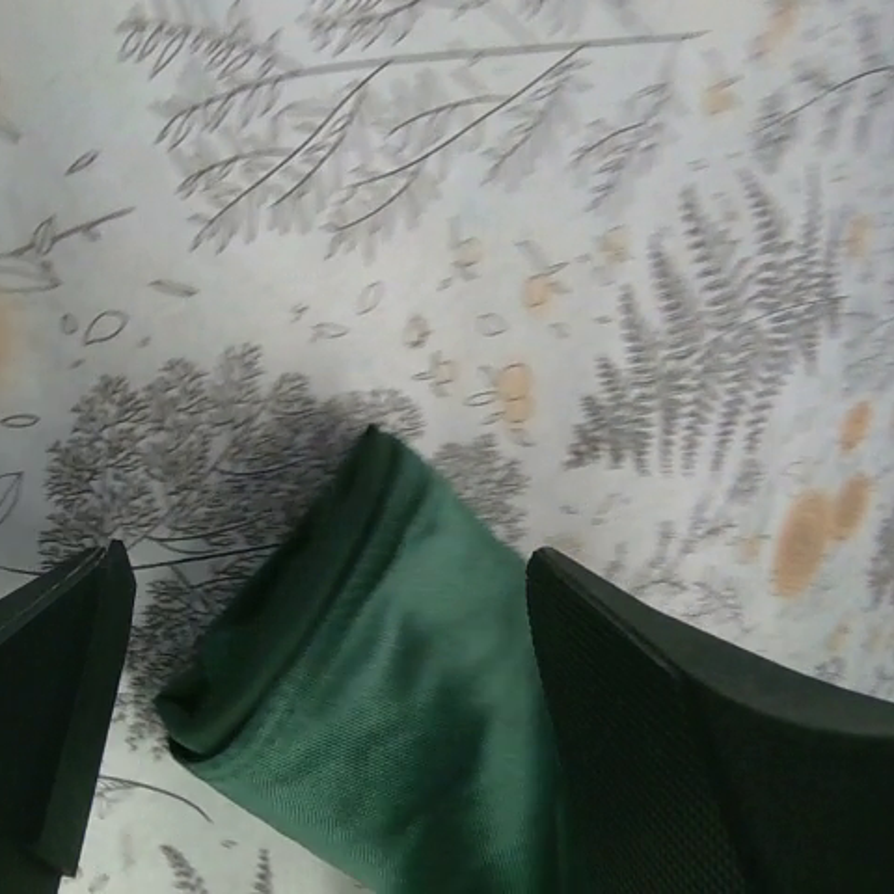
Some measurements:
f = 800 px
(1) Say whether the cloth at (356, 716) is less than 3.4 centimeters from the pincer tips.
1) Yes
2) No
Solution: 2
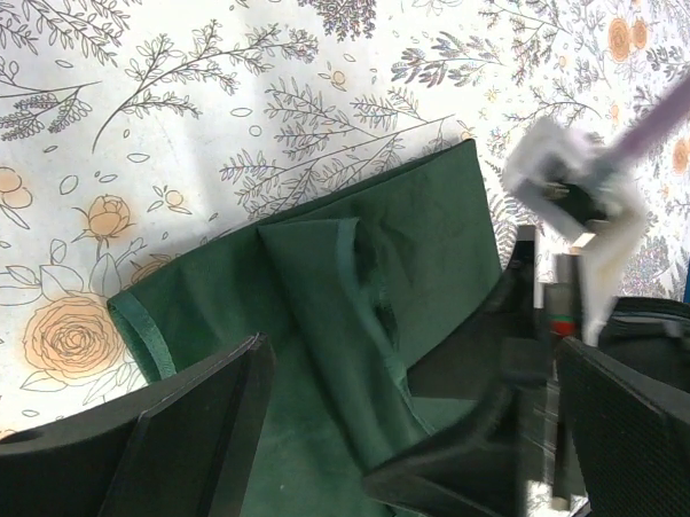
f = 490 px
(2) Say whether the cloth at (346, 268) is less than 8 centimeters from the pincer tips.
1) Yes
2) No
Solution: 2
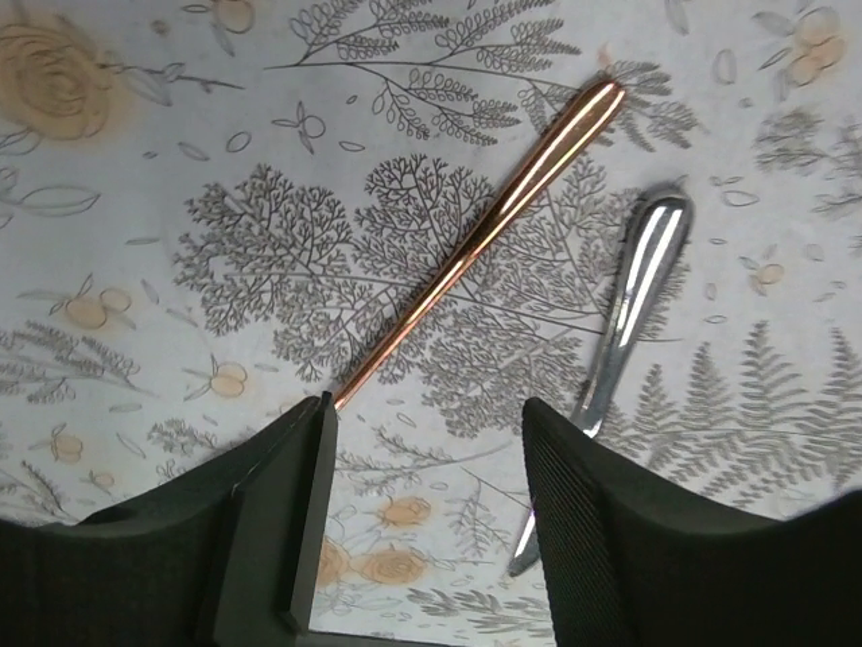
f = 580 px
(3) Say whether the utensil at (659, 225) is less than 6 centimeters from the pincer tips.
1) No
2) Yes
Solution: 1
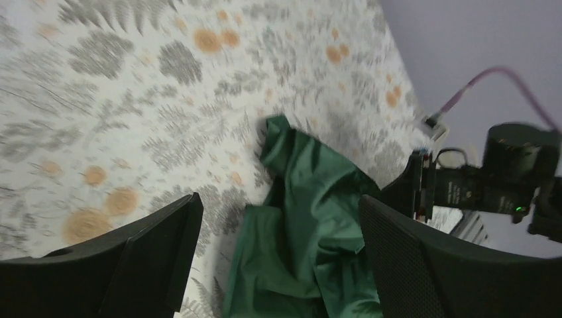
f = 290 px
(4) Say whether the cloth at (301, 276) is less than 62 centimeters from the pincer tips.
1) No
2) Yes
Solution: 2
